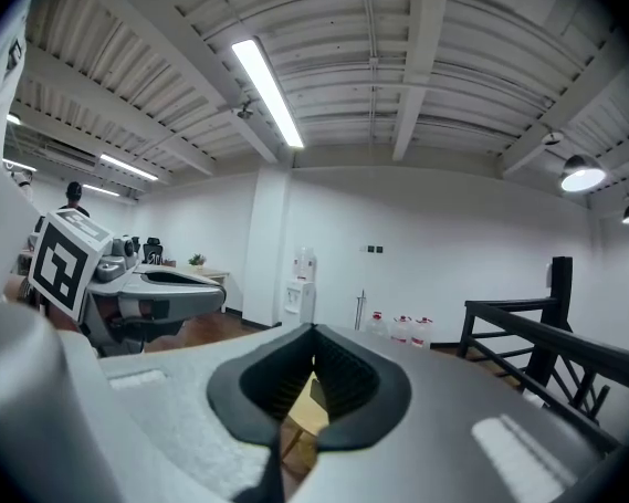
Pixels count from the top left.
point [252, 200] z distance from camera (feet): 8.5
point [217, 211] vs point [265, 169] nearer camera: point [265, 169]
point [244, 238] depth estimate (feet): 8.5
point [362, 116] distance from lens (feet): 5.3
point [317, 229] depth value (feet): 7.6
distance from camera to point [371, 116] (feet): 5.2
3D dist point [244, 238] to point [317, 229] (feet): 4.0
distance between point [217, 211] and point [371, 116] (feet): 9.5
